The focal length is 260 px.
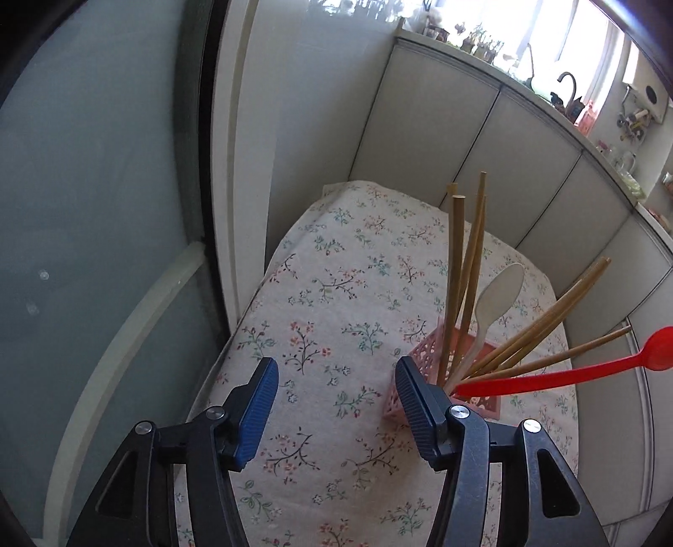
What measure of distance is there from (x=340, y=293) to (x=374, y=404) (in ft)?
0.483

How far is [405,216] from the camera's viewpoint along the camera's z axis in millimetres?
497

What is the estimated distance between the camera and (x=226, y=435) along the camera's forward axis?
70mm

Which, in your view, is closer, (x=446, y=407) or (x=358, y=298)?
(x=446, y=407)

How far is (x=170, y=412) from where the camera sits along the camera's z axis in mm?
186

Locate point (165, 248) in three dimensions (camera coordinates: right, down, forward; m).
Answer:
(-0.110, -0.030, 0.137)

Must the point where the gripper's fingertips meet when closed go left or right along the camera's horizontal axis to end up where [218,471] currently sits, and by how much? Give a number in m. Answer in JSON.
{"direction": "left", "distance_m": 0.031}

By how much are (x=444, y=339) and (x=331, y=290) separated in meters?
0.186

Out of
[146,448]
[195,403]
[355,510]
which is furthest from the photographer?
[195,403]

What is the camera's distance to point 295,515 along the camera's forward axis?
0.170 metres

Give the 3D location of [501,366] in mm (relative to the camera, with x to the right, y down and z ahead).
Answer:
(146, 64, 194)

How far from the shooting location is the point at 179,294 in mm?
156

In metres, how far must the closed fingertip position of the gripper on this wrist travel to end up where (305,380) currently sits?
0.139

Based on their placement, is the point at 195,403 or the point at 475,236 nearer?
the point at 475,236

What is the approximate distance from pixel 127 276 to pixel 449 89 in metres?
1.017

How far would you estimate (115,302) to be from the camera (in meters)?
0.105

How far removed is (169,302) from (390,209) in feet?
1.491

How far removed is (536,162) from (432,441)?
108.6cm

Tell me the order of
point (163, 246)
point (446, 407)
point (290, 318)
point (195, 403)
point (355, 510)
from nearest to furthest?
point (446, 407), point (163, 246), point (355, 510), point (195, 403), point (290, 318)

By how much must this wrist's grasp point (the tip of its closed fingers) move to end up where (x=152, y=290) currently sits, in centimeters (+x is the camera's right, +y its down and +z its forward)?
(-11.8, -3.8, 0.4)

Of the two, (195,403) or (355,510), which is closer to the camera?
(355,510)

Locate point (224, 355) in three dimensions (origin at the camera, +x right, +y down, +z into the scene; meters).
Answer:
(-0.117, 0.061, 0.245)

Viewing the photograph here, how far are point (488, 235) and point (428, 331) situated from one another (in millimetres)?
371

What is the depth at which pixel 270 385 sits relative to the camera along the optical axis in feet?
0.355

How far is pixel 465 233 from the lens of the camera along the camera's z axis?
0.520 metres

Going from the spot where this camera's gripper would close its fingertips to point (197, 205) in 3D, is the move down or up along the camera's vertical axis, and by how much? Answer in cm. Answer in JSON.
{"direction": "up", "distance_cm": 9.1}

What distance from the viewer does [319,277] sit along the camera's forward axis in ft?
1.109
